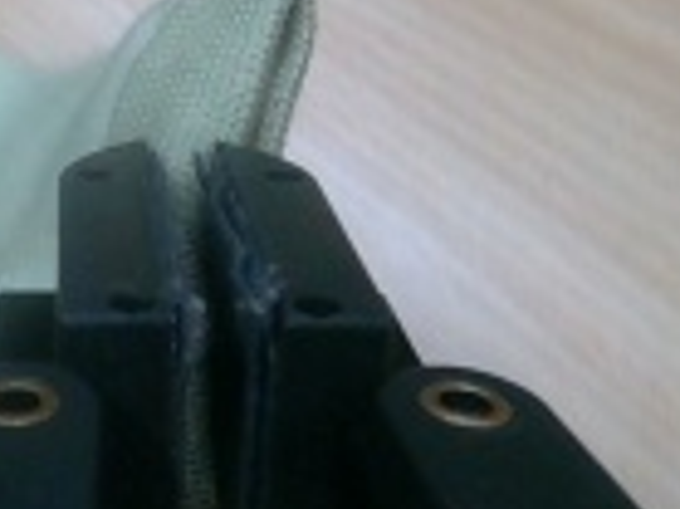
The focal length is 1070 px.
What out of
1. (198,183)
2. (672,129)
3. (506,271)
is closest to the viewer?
(198,183)

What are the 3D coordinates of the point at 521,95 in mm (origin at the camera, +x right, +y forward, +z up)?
(36, 237, 34)

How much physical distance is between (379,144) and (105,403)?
6.17 inches

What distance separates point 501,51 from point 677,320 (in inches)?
2.63

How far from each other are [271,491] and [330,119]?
154 millimetres

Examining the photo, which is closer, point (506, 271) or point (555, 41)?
point (506, 271)

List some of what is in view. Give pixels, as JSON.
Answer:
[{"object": "ribbed cuff", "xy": [232, 56]}]

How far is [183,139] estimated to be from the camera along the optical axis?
0.10m

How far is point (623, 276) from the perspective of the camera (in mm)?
219

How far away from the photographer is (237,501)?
0.08 m

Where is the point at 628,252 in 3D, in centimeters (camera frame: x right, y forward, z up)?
(5.3, 22.2, 0.1)

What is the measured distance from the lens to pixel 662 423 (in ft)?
0.67

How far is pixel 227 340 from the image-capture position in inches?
3.42

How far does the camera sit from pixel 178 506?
8.1cm

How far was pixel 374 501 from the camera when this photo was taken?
76 millimetres

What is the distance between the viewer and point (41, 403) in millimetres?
70

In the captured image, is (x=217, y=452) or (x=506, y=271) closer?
(x=217, y=452)

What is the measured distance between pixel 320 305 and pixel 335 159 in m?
0.14
